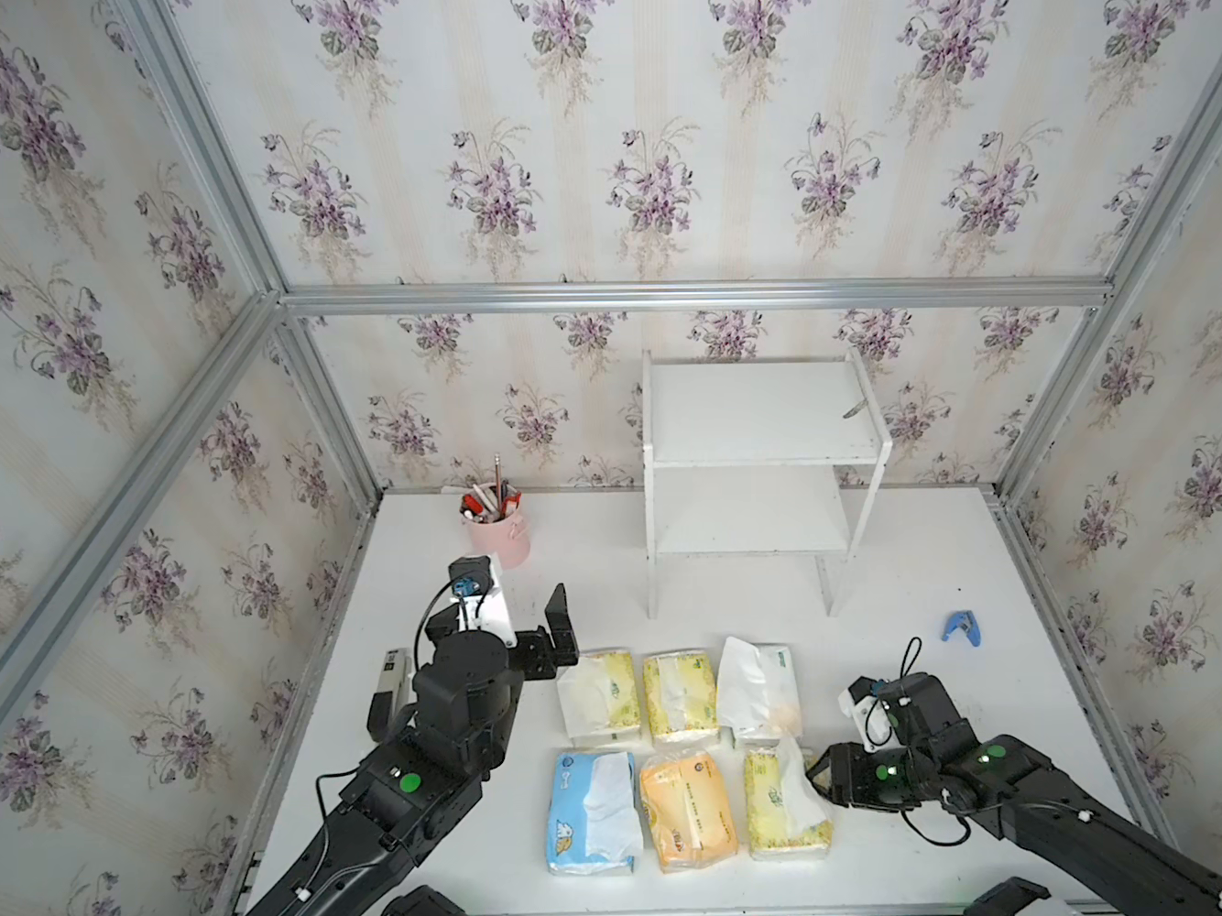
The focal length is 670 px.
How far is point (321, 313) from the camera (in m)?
0.987
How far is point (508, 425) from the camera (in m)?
1.160
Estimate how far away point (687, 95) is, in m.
0.806
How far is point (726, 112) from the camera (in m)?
0.819
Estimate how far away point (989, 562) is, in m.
1.144
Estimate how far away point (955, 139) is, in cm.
84.2
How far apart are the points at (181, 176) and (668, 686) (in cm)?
86.0
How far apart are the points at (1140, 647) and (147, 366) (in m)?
1.318
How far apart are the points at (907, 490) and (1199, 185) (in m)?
0.578
